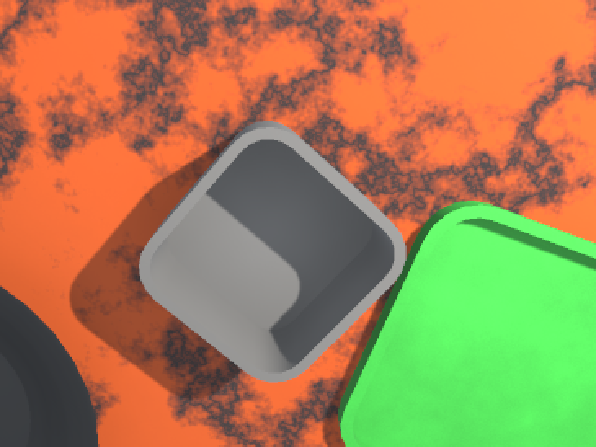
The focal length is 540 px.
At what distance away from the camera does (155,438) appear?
29.4 centimetres

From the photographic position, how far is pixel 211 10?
0.24 metres

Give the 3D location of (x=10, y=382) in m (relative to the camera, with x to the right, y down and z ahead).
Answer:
(-0.155, 0.085, 0.275)

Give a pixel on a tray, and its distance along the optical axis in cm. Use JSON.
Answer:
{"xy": [271, 253], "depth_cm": 27.0}

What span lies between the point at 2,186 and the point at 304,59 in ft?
0.52

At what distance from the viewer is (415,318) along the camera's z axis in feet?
0.93

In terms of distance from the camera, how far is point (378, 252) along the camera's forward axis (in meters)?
0.25

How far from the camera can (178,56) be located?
9.72 inches

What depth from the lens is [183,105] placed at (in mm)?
252

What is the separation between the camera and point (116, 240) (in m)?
0.27

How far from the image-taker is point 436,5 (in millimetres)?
251

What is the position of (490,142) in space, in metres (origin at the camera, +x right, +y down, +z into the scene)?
(0.090, -0.038, 0.267)
